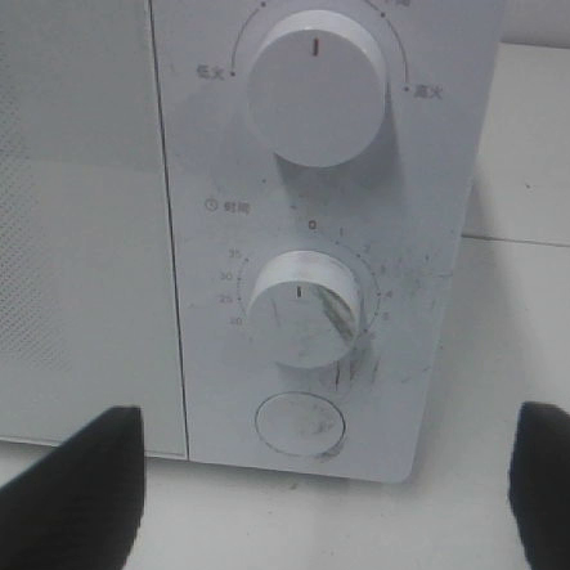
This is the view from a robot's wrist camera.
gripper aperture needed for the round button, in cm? 3.5 cm
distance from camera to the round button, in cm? 25.6 cm
